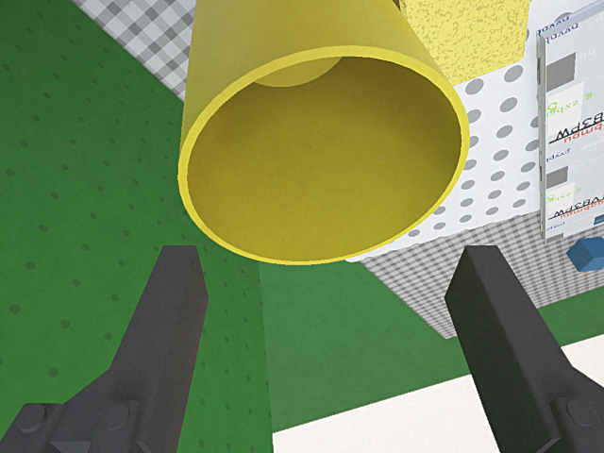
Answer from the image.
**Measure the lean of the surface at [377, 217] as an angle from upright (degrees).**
Approximately 0 degrees

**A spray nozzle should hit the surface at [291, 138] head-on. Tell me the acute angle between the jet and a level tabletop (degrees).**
Approximately 1 degree

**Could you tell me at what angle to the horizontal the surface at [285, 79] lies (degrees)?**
Approximately 0 degrees

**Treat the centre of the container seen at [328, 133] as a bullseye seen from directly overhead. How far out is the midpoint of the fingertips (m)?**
Approximately 0.015 m

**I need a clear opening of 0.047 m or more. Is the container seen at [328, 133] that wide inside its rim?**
Yes

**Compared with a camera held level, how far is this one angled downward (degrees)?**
Approximately 38 degrees

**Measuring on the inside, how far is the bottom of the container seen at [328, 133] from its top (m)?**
Approximately 0.118 m

